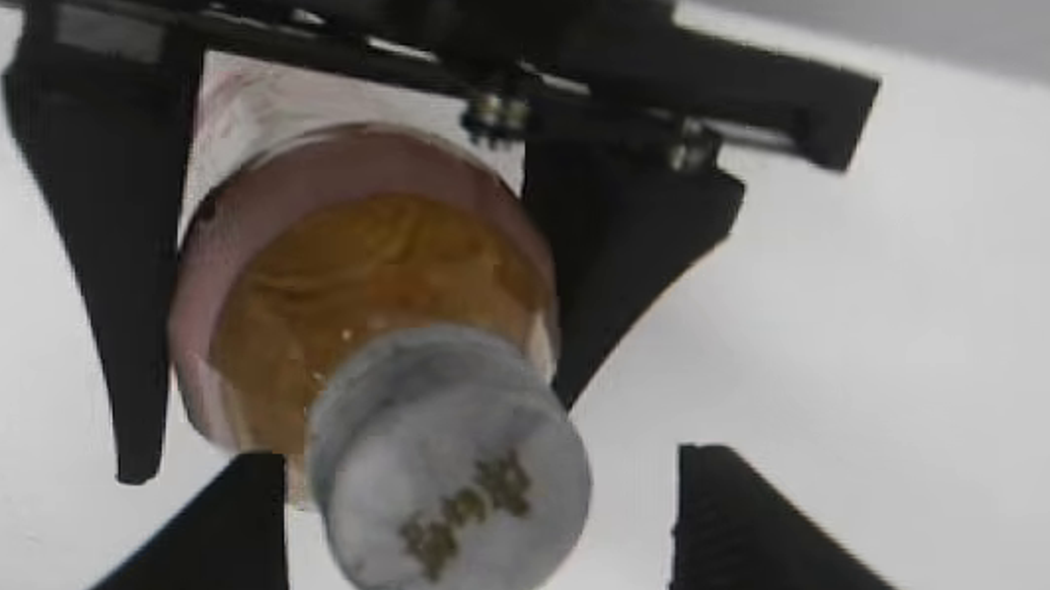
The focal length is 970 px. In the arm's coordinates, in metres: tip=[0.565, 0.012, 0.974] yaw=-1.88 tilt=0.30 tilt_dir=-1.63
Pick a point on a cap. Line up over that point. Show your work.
Cap: at (449, 480)
Spot straight below the gripper: (292, 190)
Offset right in the picture ~ -0.011 m, after correcting for the viewing angle (in raw pixels, the point is right of the landing spot)
Offset up in the picture ~ 0.020 m, after correcting for the viewing angle (in raw pixels, the point is below the landing spot)
Picture right, in the arm's axes = (cos(yaw), sin(yaw)) = (cos(-1.88), sin(-1.88)) = (-0.304, -0.953)
Picture up, in the arm's axes = (-sin(yaw), cos(yaw)) = (0.953, -0.304)
Move = offset right * picture right + offset up * picture up = -0.011 * (-0.304, -0.953) + 0.020 * (0.953, -0.304) = (0.022, 0.004) m
Target = tip + move = (0.565, 0.012) + (0.022, 0.004) = (0.587, 0.016) m
Length of the move = sqrt(0.022**2 + 0.004**2) = 0.022 m
Lined up before the move (within 0.02 m)? 0.022 >= 0.02, so no
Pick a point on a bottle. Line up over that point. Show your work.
Bottle: at (358, 279)
Spot straight below the gripper: (292, 190)
Offset right in the picture ~ -0.012 m, after correcting for the viewing angle (in raw pixels, the point is right of the landing spot)
Offset up in the picture ~ 0.029 m, after correcting for the viewing angle (in raw pixels, the point is below the landing spot)
Picture right, in the arm's axes = (cos(yaw), sin(yaw)) = (cos(-1.88), sin(-1.88)) = (-0.304, -0.953)
Picture up, in the arm's axes = (-sin(yaw), cos(yaw)) = (0.953, -0.304)
Move = offset right * picture right + offset up * picture up = -0.012 * (-0.304, -0.953) + 0.029 * (0.953, -0.304) = (0.031, 0.003) m
Target = tip + move = (0.565, 0.012) + (0.031, 0.003) = (0.596, 0.015) m
Length of the move = sqrt(0.031**2 + 0.003**2) = 0.031 m
Lined up before the move (within 0.02 m)? 0.031 >= 0.02, so no
